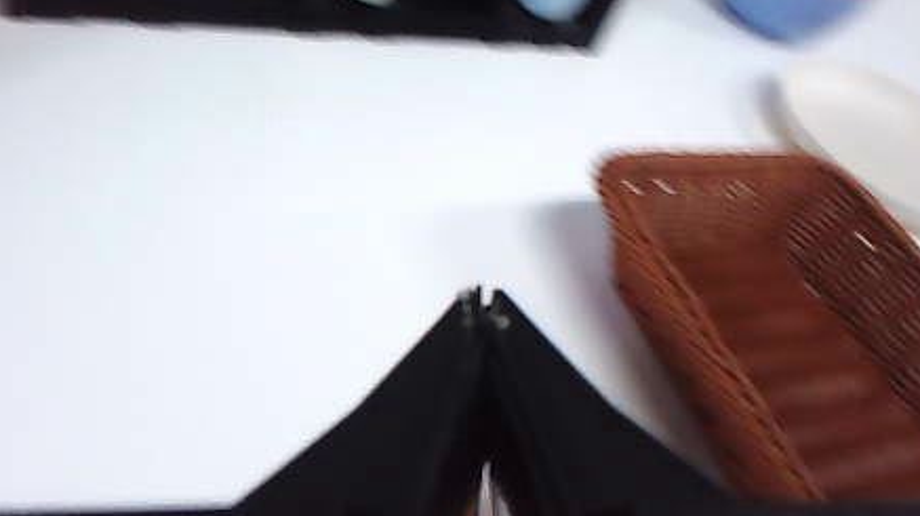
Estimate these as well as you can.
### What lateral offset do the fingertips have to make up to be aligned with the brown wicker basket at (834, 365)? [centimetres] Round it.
Right 19 cm

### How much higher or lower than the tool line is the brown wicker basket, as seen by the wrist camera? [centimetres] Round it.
Down 23 cm

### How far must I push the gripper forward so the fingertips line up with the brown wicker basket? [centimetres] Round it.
32 cm

